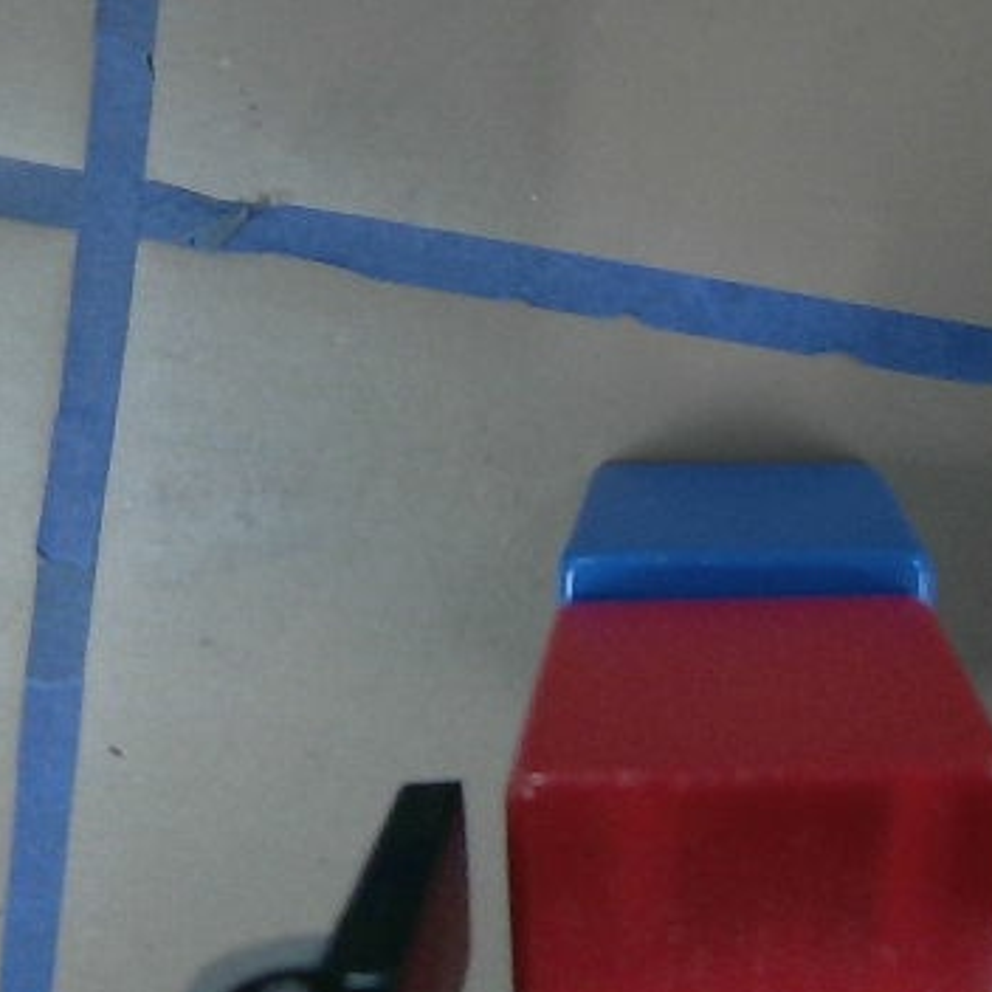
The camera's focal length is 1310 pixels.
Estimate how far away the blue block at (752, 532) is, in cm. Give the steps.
Actual size ≈ 4.7 cm
Edge pixels: (573, 532), (914, 532)
Apparent size = 914 − 573 = 341 px
Distance from the camera = focal length × actual size / apparent size = 1310 × 4.7 / 341 = 18.1 cm
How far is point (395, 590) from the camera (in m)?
0.22
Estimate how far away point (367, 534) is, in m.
0.22
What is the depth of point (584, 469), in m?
0.22
